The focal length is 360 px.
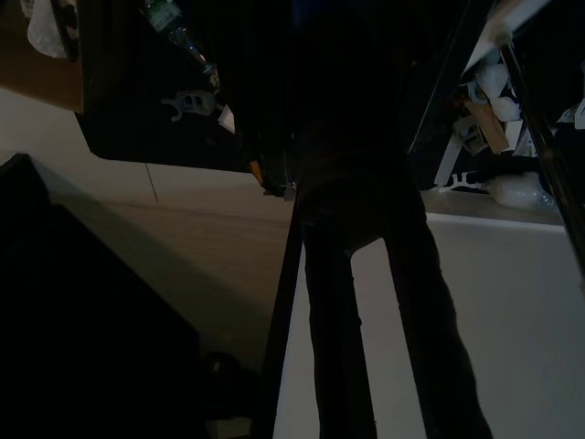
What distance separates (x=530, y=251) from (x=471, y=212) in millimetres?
104

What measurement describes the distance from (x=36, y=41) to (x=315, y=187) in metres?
0.496

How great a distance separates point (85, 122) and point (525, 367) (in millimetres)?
737

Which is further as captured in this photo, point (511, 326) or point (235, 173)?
point (235, 173)

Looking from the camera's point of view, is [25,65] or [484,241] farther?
[484,241]

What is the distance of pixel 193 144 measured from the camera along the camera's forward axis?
0.607 m

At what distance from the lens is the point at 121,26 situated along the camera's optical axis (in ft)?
1.526

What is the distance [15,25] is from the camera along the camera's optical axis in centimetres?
48.0

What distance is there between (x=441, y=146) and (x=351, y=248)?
0.562 meters

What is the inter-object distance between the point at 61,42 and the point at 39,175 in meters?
0.419

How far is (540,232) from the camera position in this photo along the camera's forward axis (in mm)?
588

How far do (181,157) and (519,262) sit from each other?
1.874 ft

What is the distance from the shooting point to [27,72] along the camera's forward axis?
1.493 feet

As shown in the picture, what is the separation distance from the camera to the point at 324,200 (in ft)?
0.203

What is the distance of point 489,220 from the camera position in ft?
1.938

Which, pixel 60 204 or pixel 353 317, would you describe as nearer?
pixel 353 317

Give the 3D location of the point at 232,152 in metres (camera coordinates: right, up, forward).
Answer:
(-0.104, 0.123, 0.608)

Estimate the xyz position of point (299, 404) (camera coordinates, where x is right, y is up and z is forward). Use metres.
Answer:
(0.005, -0.196, 0.396)

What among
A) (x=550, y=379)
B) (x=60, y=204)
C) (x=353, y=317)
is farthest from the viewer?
(x=60, y=204)

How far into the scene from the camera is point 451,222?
0.594 metres

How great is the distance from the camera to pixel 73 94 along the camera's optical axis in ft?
1.491

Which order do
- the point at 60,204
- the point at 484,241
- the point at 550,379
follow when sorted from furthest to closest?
1. the point at 60,204
2. the point at 484,241
3. the point at 550,379

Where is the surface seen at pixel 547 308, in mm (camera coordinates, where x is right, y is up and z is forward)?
(343, -112, 488)
